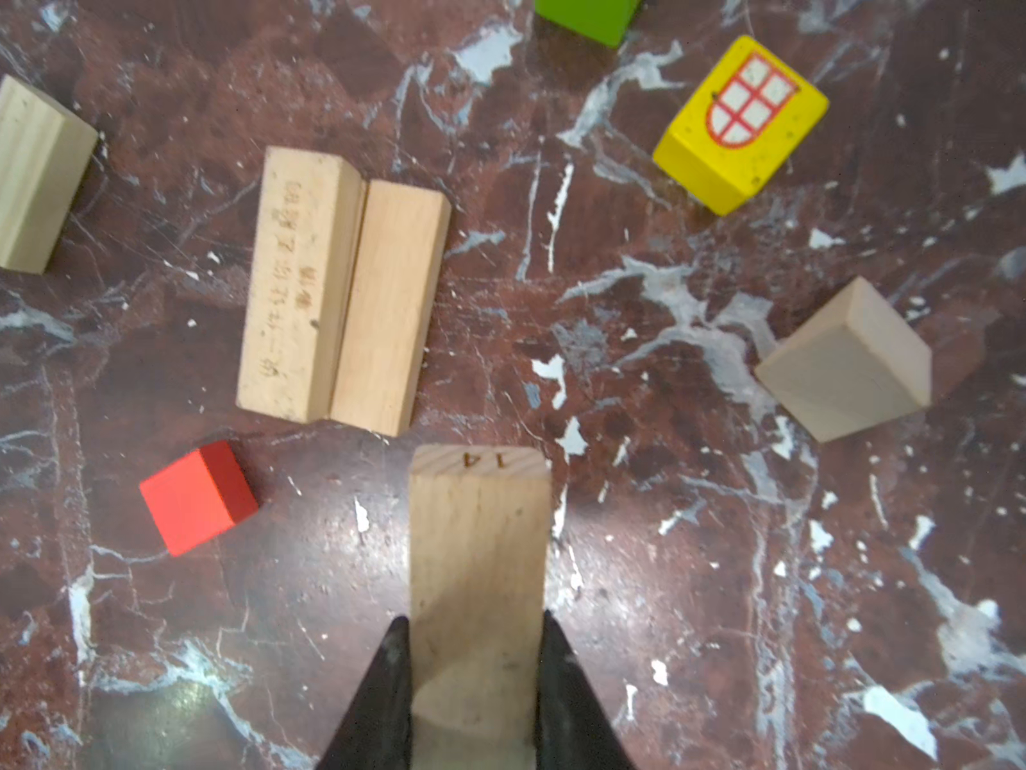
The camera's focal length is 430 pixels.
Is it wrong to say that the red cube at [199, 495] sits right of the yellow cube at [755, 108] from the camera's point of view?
yes
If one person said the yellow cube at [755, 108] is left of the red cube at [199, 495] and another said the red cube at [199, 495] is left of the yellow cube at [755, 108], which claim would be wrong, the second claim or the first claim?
the first claim
